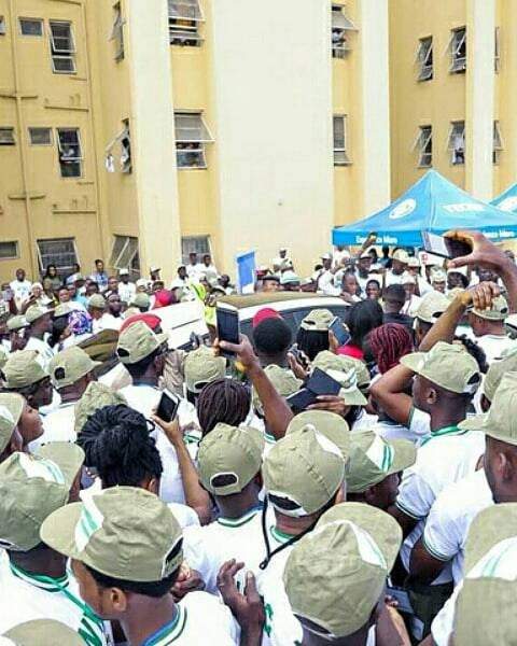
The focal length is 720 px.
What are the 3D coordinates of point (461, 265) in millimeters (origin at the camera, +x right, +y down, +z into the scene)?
(1025, -291, 3631)

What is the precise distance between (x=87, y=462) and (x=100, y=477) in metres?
0.10

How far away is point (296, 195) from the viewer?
17.2m

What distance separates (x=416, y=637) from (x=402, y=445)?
726 mm

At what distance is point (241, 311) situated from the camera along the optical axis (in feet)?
23.1

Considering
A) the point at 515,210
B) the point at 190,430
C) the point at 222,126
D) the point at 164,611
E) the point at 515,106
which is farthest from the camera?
the point at 515,106

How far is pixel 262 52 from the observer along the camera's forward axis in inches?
641

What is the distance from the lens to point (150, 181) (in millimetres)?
15680

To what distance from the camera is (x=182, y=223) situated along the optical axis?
1647 cm

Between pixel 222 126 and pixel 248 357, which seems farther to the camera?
pixel 222 126

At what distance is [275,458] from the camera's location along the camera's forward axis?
2299mm

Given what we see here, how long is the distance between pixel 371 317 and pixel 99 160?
1418 centimetres

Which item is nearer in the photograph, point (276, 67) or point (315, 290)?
point (315, 290)

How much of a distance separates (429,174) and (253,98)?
7228 mm

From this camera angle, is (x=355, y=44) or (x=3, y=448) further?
(x=355, y=44)

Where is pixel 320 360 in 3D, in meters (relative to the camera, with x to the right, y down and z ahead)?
(0.32, 0.19, 3.69)

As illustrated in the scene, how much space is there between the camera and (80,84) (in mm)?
17594

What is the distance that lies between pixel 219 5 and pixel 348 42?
3.93 meters

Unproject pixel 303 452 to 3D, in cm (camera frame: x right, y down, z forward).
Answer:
(14, 41, 228)

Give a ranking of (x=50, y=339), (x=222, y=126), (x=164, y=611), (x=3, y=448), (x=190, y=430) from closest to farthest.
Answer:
(x=164, y=611) → (x=3, y=448) → (x=190, y=430) → (x=50, y=339) → (x=222, y=126)

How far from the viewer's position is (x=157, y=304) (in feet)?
30.2

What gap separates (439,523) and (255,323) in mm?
3240

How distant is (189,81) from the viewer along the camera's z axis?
16.0 metres
